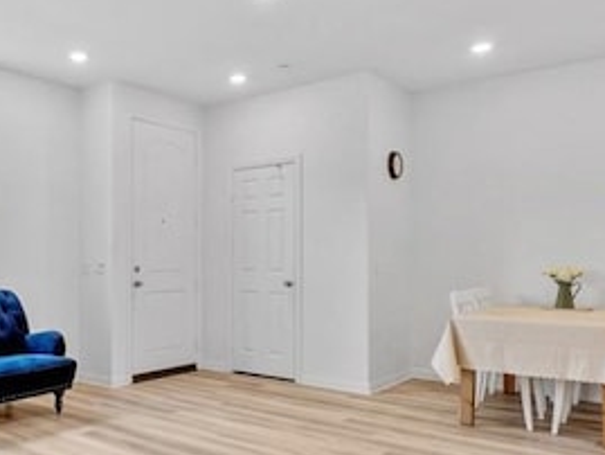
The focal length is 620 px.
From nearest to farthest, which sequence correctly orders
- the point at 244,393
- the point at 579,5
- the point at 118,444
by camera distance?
the point at 118,444 < the point at 579,5 < the point at 244,393

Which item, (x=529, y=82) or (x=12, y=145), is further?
(x=529, y=82)

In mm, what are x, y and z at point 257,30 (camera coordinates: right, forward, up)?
(-362, 4513, 1408)

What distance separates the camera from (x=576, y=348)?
431cm

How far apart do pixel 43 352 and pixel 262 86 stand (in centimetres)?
321

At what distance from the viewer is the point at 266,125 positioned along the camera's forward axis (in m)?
6.24

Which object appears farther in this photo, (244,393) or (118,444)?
(244,393)

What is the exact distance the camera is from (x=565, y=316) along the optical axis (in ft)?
15.9

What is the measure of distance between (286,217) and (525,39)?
2379 millimetres

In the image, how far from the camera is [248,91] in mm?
6146

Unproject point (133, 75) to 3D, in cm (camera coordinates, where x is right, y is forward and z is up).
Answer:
(-154, 539, 137)

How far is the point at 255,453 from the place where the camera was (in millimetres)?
3691

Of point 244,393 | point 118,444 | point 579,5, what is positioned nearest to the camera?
point 118,444

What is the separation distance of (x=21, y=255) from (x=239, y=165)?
2410 millimetres

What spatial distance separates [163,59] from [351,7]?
1628 millimetres

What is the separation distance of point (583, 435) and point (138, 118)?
433 centimetres

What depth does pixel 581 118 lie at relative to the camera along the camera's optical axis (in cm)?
582

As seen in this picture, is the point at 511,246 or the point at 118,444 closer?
the point at 118,444

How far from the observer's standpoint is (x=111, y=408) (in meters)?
4.52

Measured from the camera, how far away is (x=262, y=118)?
247 inches

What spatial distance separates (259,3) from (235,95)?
229 cm

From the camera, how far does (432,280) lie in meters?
6.37

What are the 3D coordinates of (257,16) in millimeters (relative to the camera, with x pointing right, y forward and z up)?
(-343, 4265, 1421)
